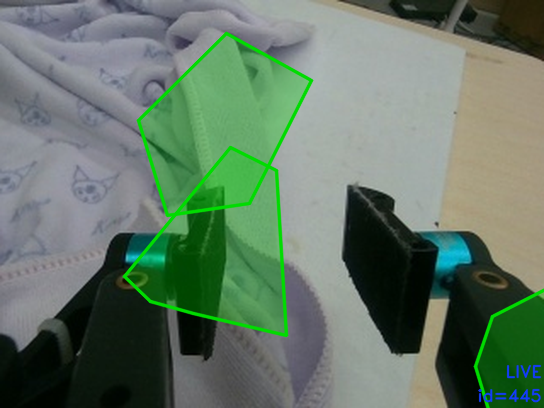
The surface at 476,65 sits 39.7 cm from the camera.
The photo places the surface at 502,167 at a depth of 28.1 cm.
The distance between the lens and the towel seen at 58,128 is 23.0 cm.
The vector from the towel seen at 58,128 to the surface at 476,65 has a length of 40.0 cm.
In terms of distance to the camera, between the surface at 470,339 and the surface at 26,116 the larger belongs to the surface at 26,116.
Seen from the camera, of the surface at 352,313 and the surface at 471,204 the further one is the surface at 471,204.
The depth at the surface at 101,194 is 20.2 cm.
